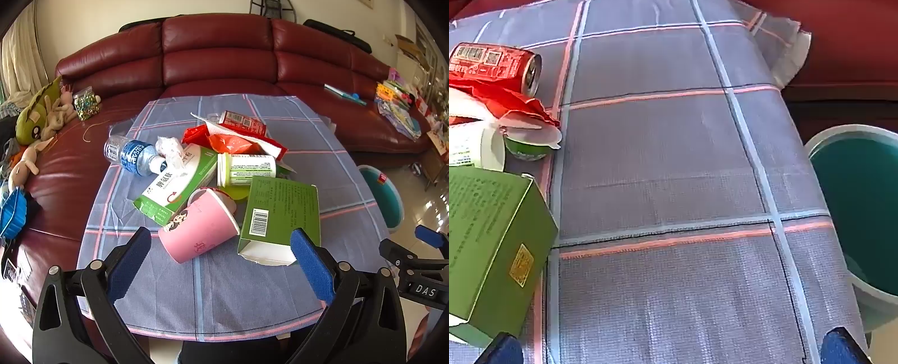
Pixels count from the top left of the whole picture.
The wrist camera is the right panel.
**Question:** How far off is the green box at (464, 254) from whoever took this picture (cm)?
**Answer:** I'd estimate 17.7 centimetres.

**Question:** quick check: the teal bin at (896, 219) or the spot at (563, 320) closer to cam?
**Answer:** The spot at (563, 320), by the look of it.

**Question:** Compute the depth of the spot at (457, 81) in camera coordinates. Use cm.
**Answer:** 27.5 centimetres or so.

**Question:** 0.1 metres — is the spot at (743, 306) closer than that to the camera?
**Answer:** No.

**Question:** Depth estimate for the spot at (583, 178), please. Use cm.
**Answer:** It's roughly 28.9 centimetres from the lens.

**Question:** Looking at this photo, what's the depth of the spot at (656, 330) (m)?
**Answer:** The spot at (656, 330) sits about 0.211 metres away.

